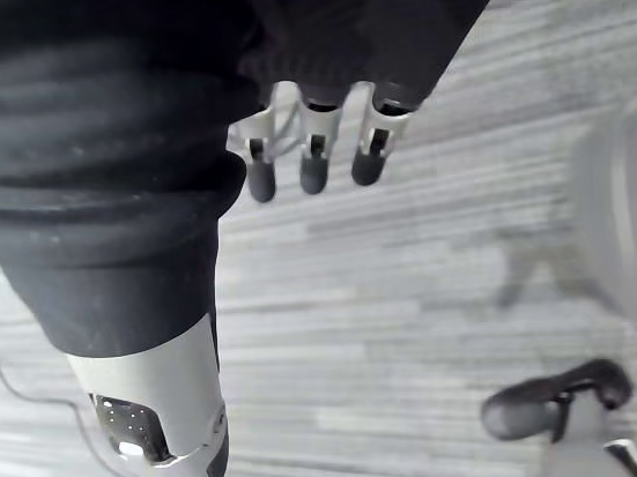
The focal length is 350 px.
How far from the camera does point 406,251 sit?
560mm

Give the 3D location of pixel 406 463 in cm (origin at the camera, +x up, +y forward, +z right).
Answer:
(-36.6, 55.5, 14.3)

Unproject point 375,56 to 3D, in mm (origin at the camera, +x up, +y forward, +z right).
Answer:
(42, 80, 13)

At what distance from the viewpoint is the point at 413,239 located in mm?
556

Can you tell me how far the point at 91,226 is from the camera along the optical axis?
0.172ft

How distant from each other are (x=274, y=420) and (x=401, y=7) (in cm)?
70.5

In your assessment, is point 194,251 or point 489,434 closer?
point 194,251

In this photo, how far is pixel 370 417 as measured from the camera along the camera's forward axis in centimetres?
57.9

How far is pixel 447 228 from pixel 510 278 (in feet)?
0.37

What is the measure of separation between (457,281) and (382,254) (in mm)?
122

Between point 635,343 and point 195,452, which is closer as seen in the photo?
point 195,452

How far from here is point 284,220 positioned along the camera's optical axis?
0.64 meters

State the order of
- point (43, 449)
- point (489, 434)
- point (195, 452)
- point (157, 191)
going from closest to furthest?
point (157, 191)
point (195, 452)
point (489, 434)
point (43, 449)

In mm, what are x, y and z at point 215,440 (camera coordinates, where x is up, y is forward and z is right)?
(-51, 86, -26)

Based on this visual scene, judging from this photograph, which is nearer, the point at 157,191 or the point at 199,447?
the point at 157,191

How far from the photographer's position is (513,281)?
19.85 inches

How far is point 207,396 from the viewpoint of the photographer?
82mm

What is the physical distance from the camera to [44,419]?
921 mm

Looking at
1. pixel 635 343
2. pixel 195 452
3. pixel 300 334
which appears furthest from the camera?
pixel 300 334

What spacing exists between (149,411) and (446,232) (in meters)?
0.52

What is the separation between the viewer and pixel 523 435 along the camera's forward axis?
19.04 inches

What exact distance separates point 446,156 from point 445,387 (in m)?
0.36

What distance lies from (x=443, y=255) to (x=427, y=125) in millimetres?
207
